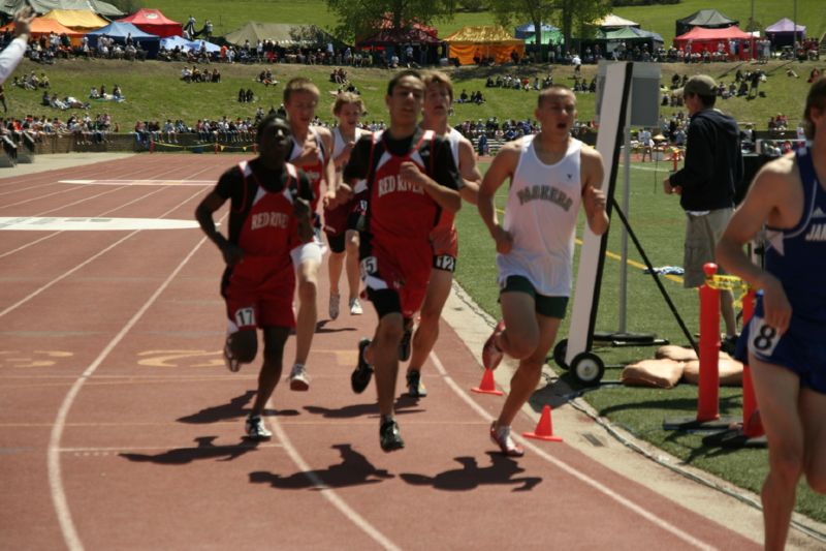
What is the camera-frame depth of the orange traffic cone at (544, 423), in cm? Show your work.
Opposite edges: (524, 436), (559, 436)
True size parallel to the image plane ~ 22.1 cm
Apparent size = 559 - 524 = 35 px
Focal length ~ 2190 px
Depth = focal length * true size / apparent size = 2190 * 22.1 / 35 = 1382.8 cm
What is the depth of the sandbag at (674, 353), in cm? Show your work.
Opposite edges: (656, 351), (697, 356)
True size parallel to the image plane ~ 33.4 cm
Apparent size = sqrt((697 - 656)**2 + (356 - 351)**2) = 41 px
Depth = focal length * true size / apparent size = 2190 * 33.4 / 41 = 1784.0 cm
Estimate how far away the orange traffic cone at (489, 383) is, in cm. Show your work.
Opposite edges: (471, 390), (501, 390)
True size parallel to the image plane ~ 22.4 cm
Apparent size = 501 - 471 = 30 px
Depth = focal length * true size / apparent size = 2190 * 22.4 / 30 = 1635.2 cm
